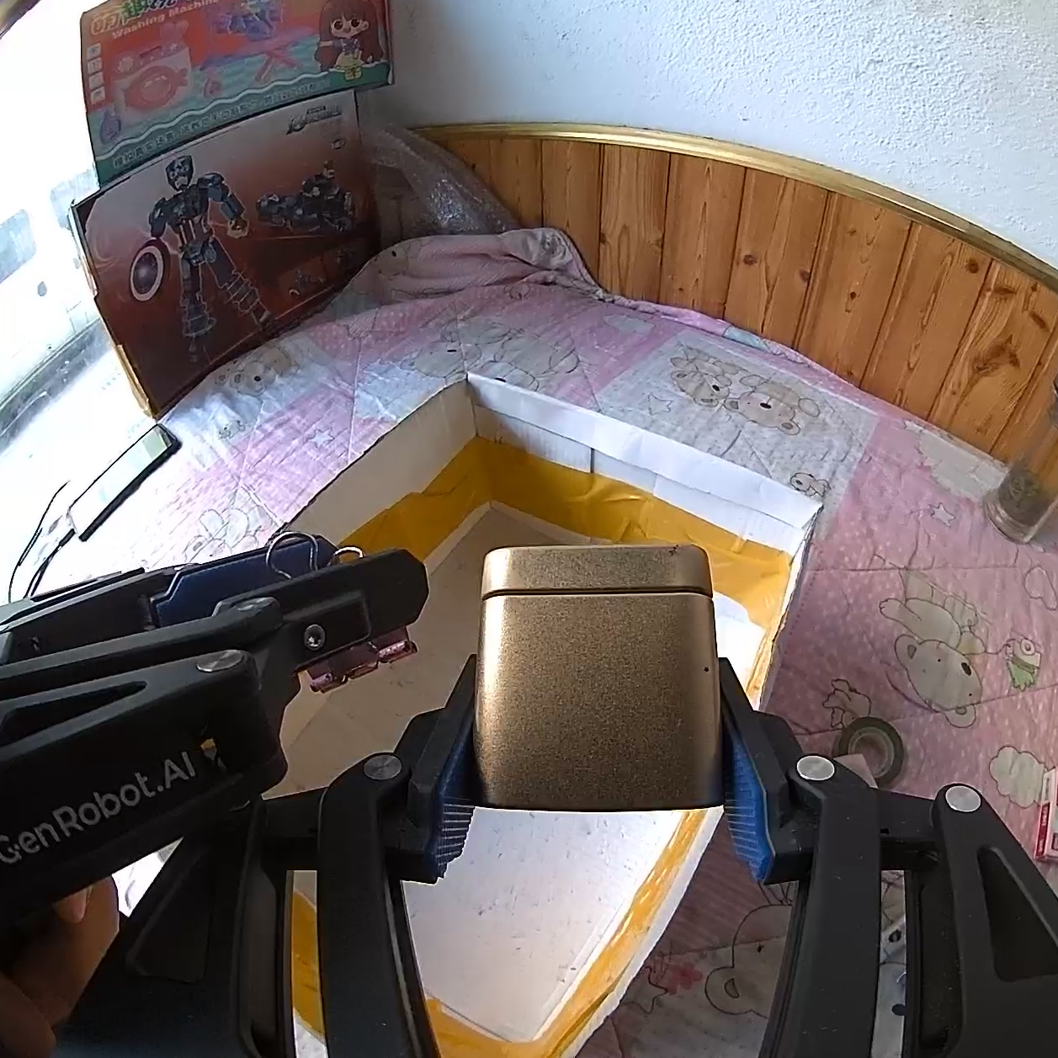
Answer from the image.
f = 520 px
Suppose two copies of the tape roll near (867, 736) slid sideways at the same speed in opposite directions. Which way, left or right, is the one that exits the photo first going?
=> right
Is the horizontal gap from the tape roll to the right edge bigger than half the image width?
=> no
